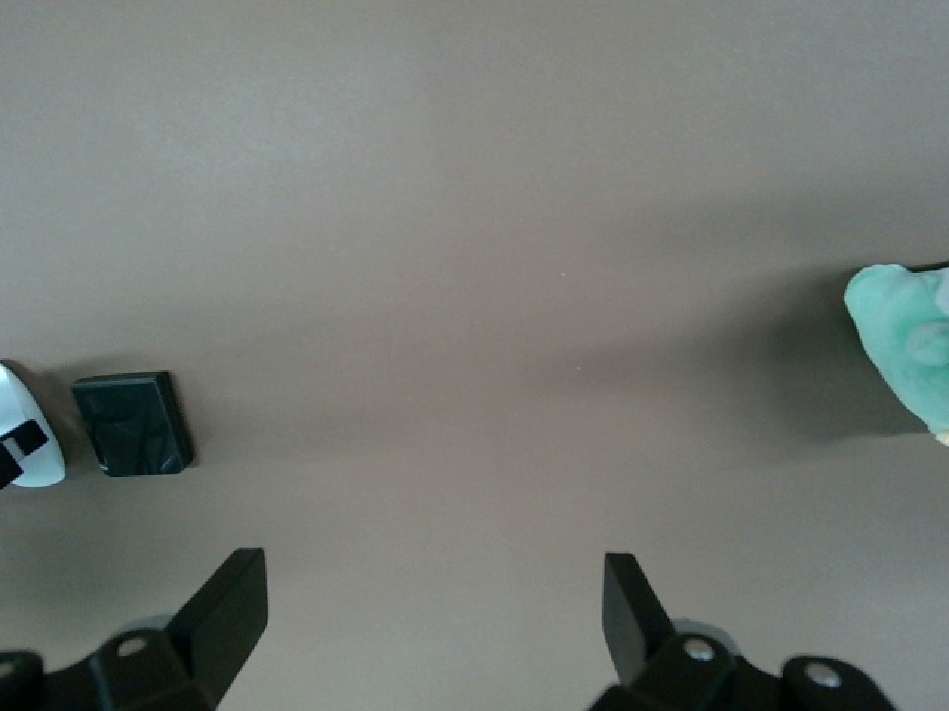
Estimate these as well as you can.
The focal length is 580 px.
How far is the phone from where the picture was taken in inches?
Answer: 17.5 inches
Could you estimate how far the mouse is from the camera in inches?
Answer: 17.6 inches
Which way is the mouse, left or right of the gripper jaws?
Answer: left
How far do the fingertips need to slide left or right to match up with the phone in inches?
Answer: 10.1 inches left
